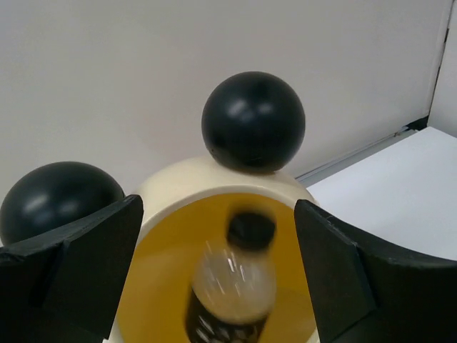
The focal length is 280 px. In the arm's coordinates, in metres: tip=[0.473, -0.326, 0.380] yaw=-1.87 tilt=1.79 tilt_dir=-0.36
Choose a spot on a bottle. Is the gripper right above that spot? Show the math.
Bottle: pixel (233, 284)
Going straight down, the gripper lands at: (255, 305)
Gap right in the image ≈ -0.013 m
Gap up in the image ≈ 0.011 m
Image right, in the arm's axes = (cos(yaw), sin(yaw)) = (cos(-1.87), sin(-1.87)) = (-0.295, -0.956)
Image up, in the arm's axes = (-sin(yaw), cos(yaw)) = (0.956, -0.295)
Move = gap right × image right + gap up × image up = -0.013 × (-0.295, -0.956) + 0.011 × (0.956, -0.295) = (0.014, 0.009) m
New position = tip + move = (0.473, -0.326) + (0.014, 0.009) = (0.487, -0.317) m
Length of the move = √(0.014² + 0.009²) = 0.017 m
Lined up (within 0.02 m)? 0.017 < 0.02, so yes
